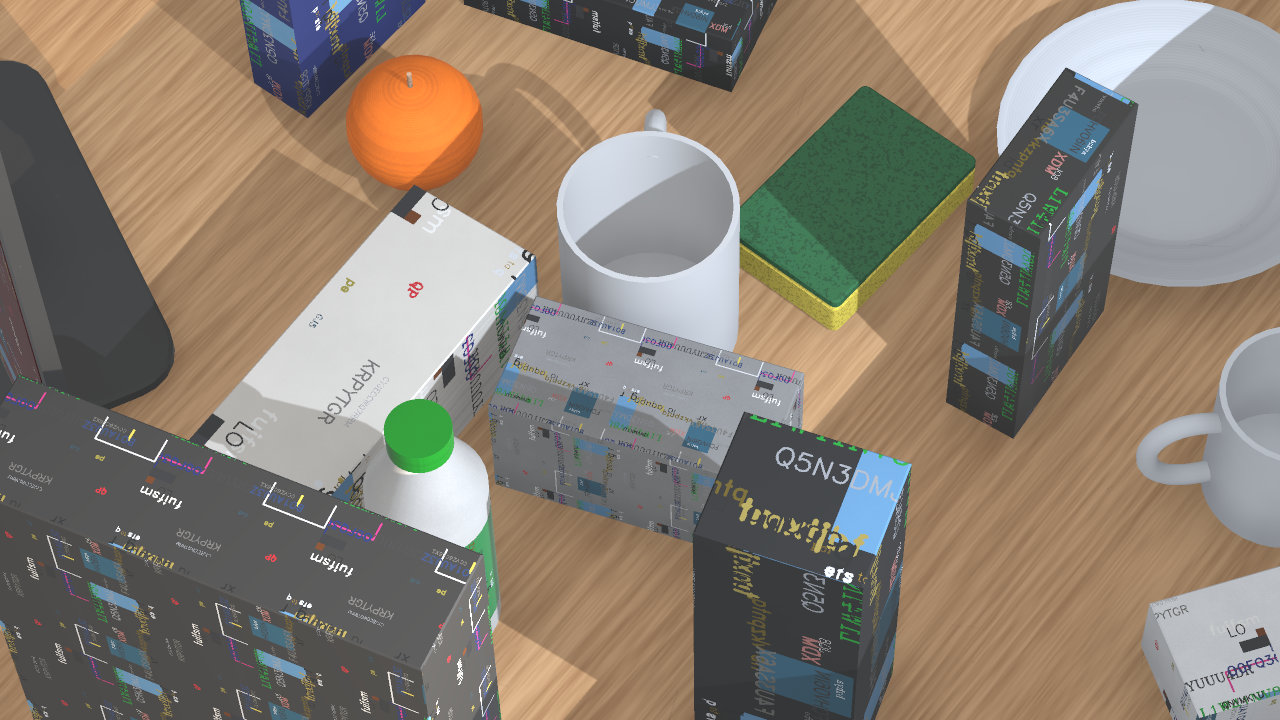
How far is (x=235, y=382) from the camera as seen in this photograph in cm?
181.3

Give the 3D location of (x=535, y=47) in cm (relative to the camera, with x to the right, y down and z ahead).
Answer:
(-5.4, -16.2, 191.8)

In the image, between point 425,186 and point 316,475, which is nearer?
point 316,475

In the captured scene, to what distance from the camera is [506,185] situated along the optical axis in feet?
6.142

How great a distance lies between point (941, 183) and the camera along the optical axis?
6.018 ft

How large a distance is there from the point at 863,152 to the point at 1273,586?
0.312 m

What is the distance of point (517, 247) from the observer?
69.44 inches

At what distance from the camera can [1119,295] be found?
183.1 cm

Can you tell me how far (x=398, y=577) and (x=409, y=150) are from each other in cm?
44.8

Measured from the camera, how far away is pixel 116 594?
4.802ft

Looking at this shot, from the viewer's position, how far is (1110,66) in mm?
1894

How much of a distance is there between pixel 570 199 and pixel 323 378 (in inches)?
5.77

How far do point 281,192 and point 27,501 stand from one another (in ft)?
1.508

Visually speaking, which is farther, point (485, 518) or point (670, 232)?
point (670, 232)

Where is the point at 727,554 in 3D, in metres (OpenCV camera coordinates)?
(0.037, 0.081, 1.545)

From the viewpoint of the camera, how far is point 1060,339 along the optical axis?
1.772 meters

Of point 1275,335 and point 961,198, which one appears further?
point 961,198
